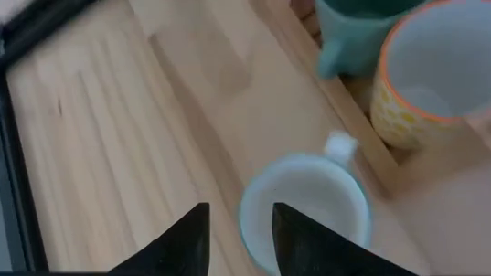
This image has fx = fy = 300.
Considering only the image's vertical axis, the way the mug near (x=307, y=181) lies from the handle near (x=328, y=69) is down.
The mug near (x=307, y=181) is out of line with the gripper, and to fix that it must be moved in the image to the left.
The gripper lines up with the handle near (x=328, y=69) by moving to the right.
